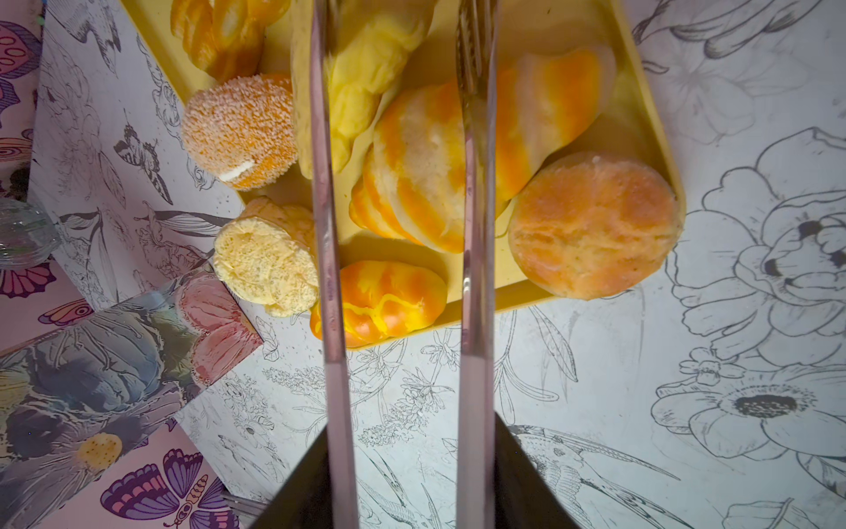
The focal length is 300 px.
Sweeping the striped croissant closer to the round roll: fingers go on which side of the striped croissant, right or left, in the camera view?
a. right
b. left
b
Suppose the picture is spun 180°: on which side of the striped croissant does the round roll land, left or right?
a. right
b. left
b
